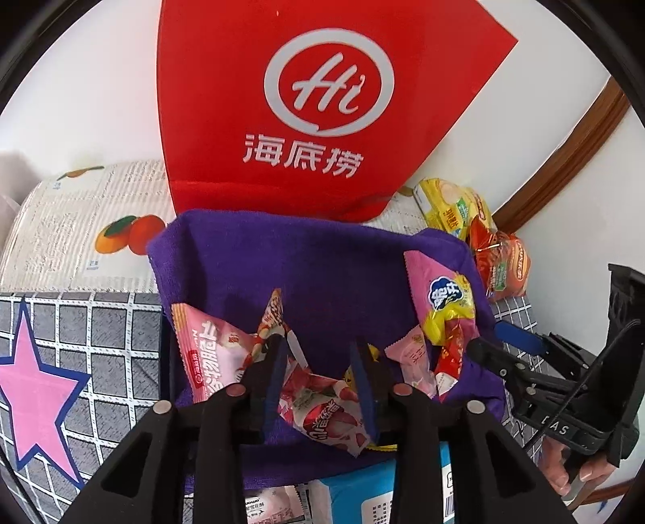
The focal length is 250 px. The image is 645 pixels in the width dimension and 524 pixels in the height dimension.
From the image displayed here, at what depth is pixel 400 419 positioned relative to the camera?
67mm

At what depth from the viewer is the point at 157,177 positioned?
230 mm

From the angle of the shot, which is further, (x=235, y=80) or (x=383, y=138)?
(x=383, y=138)

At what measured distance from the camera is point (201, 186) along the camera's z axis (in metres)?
0.188

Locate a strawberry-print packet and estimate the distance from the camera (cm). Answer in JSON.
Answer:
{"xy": [326, 411], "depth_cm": 14.0}

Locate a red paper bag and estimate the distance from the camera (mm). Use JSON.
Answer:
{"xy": [314, 109], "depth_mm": 138}

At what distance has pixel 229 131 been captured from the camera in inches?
5.72

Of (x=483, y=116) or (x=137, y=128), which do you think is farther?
(x=483, y=116)

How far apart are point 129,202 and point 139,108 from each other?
113 mm

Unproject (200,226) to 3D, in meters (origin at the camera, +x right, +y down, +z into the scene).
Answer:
(-0.097, -0.045, 0.186)

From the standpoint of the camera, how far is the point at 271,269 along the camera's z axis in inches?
8.50

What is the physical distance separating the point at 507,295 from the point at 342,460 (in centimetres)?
34.7

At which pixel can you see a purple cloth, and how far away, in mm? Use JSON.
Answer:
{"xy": [322, 274], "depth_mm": 232}

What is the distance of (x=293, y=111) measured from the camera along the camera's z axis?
0.138 meters

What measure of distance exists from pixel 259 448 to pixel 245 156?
223 mm

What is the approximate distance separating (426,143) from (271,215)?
14.9 centimetres

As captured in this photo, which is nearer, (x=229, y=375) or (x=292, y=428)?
(x=229, y=375)

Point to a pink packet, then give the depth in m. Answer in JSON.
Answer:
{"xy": [209, 351], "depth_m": 0.126}

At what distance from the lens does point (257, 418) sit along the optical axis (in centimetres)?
6.8

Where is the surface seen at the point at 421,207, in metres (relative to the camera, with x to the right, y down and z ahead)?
(0.159, -0.112, 0.347)

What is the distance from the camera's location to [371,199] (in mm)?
239
